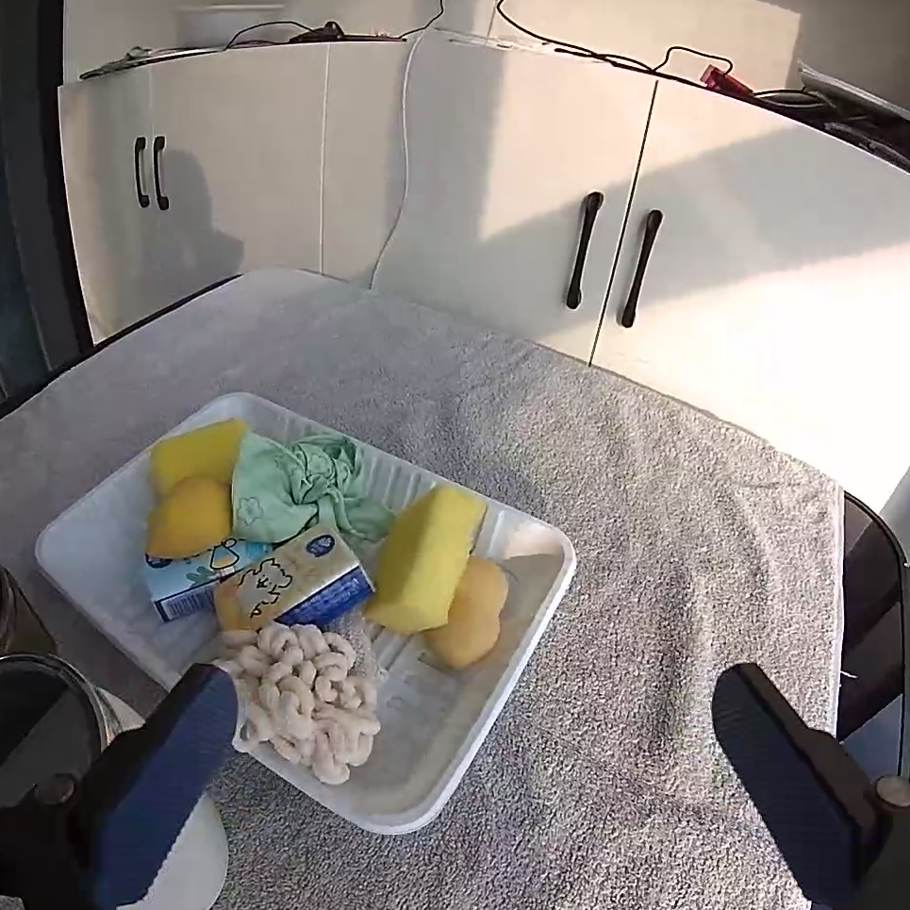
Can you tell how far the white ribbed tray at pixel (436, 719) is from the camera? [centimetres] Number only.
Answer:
26.7
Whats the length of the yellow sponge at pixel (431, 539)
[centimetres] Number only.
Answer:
7.5
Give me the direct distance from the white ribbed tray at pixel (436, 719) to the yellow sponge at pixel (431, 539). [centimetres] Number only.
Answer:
8.8
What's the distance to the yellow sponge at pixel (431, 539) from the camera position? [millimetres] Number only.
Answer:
267
